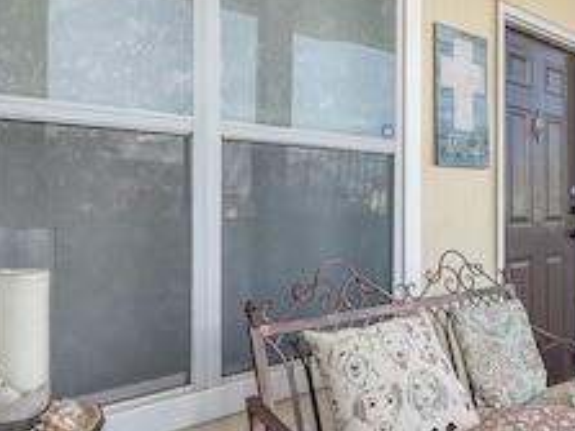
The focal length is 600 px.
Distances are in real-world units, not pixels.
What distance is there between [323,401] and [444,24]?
169 centimetres

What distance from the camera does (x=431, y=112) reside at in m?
2.61

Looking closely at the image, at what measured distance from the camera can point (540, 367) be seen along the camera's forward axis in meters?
2.14

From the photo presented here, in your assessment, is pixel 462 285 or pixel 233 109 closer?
pixel 233 109

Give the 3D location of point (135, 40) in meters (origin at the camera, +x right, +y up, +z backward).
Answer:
(-0.39, 0.51, -1.94)

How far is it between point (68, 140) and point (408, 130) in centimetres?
123

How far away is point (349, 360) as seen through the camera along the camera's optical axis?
5.67ft

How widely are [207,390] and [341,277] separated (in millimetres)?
628

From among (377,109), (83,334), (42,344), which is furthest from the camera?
(377,109)

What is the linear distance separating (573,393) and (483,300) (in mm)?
504

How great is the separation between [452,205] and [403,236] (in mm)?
367

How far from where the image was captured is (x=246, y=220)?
84.8 inches

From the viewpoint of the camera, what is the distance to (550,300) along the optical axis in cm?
331

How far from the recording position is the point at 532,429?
1.71 metres

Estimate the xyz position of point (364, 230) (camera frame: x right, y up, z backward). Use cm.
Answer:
(33, -6, -245)

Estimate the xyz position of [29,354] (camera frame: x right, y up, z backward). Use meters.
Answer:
(-0.51, -0.30, -1.58)

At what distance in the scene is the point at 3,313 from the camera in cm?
157

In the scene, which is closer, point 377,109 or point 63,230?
point 63,230

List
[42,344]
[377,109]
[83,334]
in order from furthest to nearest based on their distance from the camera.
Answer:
[377,109], [83,334], [42,344]

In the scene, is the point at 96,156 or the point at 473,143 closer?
the point at 96,156

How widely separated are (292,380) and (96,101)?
962 mm

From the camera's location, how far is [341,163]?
2.37 metres

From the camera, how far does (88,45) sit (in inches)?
74.2
